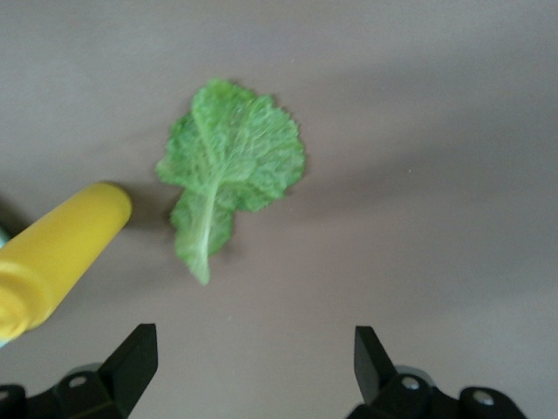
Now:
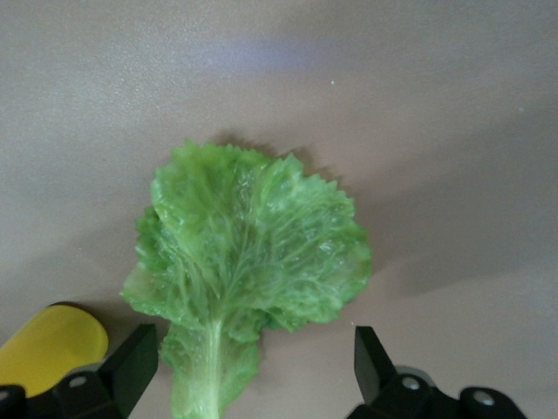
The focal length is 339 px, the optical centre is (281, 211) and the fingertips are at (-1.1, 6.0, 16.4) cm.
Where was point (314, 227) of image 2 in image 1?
[275, 139]
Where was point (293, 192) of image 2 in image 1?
[266, 114]
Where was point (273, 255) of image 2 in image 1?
[251, 152]
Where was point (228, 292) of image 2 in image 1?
[223, 171]
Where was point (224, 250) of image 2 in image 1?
[224, 145]
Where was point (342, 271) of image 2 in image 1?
[288, 167]
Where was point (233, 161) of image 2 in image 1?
[235, 95]
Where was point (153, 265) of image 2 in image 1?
[175, 157]
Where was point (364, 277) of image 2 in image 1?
[300, 172]
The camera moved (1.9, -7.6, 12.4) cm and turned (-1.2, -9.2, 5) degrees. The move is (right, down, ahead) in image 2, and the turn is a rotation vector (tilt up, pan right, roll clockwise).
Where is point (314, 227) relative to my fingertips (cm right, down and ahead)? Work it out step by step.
Match in image 1: (275, 139)
Lens distortion: small
Without the rotation = (275, 139) rotated by (1.2, 9.2, -5) degrees = (323, 129)
Disparity in y = 129 - 227 = -98 px
Pixels from centre = 129 - 211 = -82 px
Depth = (focal length · move down - pixels from centre · move ahead) / disparity = (339 · (-7.6) - (-82) · 12.4) / (-98) = (-2576.4 - (-1016.8)) / (-98) = -1559.6 / (-98) = 15.9 cm
Right of the camera = (x - centre x) · depth / focal length = (314 - 281) · 15.9 / 339 = 1.5 cm
Down from the camera = (y - centre y) · depth / focal length = (227 - 211) · 15.9 / 339 = 0.8 cm
From the fingertips = (right, down, depth) - fingertips = (1.5, 0.8, 15.9) - (-1.1, 6.0, 16.4) = (2.6, -5.2, -0.5) cm
Between the fingers? no
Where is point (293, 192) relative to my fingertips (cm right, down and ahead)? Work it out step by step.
Match in image 1: (266, 114)
Lens distortion: small
Without the rotation = (266, 114) rotated by (1.2, 9.2, -5) degrees = (312, 105)
Disparity in y = 105 - 192 = -87 px
Pixels from centre = 105 - 211 = -106 px
Depth = (focal length · move down - pixels from centre · move ahead) / disparity = (339 · (-7.6) - (-106) · 12.4) / (-87) = (-2576.4 - (-1314.4)) / (-87) = -1262 / (-87) = 14.5 cm
Right of the camera = (x - centre x) · depth / focal length = (293 - 281) · 14.5 / 339 = 0.5 cm
Down from the camera = (y - centre y) · depth / focal length = (192 - 211) · 14.5 / 339 = -0.8 cm
From the fingertips = (right, down, depth) - fingertips = (0.5, -0.8, 14.5) - (-1.1, 6.0, 16.4) = (1.6, -6.8, -1.9) cm
Between the fingers? no
